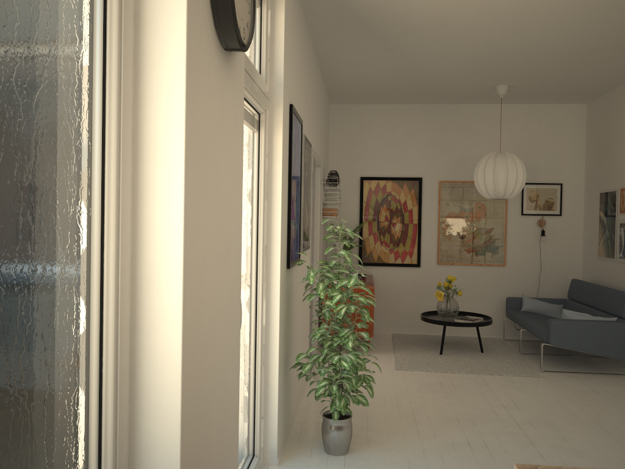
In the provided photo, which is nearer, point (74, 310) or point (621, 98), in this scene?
point (74, 310)

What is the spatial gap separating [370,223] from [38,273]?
5.97 meters

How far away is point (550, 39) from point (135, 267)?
413 cm

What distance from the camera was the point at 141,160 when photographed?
1412mm

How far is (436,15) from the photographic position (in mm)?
3913

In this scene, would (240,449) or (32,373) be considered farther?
(240,449)

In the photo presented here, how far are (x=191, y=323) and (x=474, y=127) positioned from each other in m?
6.00

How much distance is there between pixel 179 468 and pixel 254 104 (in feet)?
6.01

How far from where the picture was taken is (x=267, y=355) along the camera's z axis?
3.07 meters

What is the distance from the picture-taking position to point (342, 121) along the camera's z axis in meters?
6.93

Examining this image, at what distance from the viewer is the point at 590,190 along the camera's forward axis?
6481 millimetres

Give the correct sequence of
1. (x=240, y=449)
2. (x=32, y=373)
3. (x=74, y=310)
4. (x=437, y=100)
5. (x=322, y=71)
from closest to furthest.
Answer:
(x=32, y=373), (x=74, y=310), (x=240, y=449), (x=322, y=71), (x=437, y=100)

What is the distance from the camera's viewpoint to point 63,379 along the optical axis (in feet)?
3.84

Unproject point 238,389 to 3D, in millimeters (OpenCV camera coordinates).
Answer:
(-283, 605, 2063)

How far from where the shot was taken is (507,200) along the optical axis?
6753 millimetres

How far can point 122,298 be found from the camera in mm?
1371

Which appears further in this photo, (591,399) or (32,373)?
(591,399)

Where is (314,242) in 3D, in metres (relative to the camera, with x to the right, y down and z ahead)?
(0.02, 0.12, 5.62)

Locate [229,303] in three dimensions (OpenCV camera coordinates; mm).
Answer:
(-291, 258, 1904)

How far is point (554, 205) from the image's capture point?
6.69 meters

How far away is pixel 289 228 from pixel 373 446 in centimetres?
146

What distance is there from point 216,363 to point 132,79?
90 centimetres

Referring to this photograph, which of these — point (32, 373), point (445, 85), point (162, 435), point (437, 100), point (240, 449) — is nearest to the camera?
point (32, 373)
